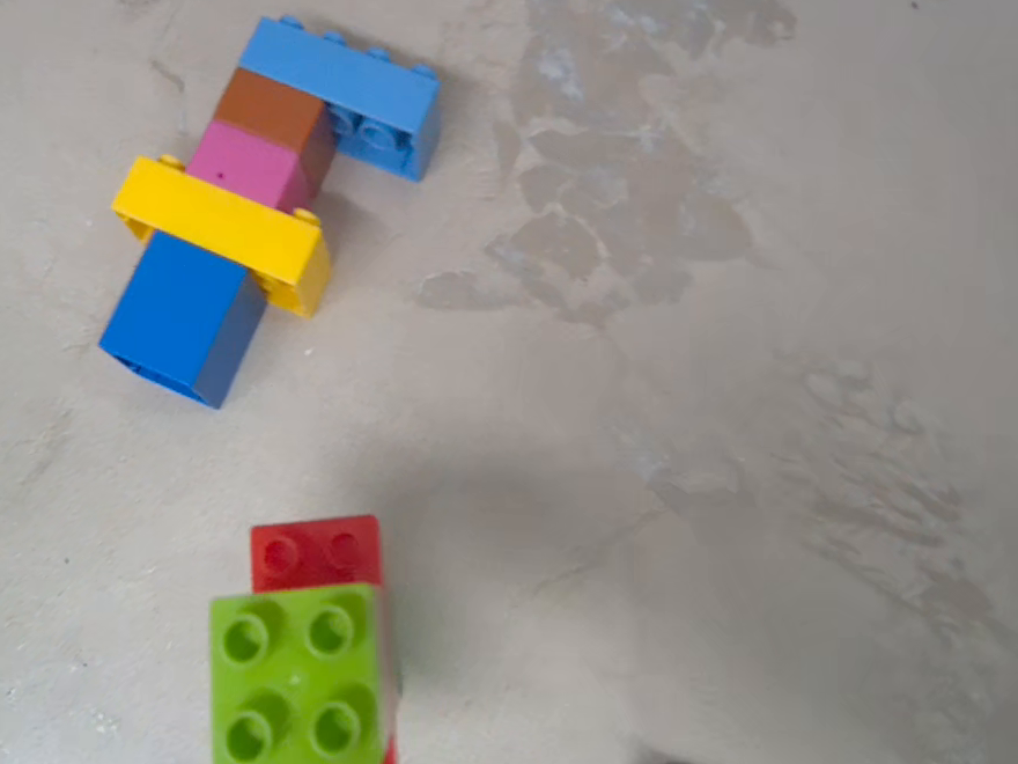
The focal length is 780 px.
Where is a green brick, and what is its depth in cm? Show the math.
Pixel: (303, 645)
Edge pixels: (213, 692), (389, 676)
Span in the image = √((389 − 213)² + (692 − 676)²) = 177 px
Actual span ≈ 3.4 cm
Distance = focal length × actual span / span in the image = 780 × 3.4 / 177 = 15.0 cm
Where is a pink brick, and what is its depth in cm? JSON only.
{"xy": [241, 163], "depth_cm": 25.0}
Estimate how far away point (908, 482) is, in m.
0.256
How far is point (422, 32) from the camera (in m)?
0.300
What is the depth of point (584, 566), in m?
0.251
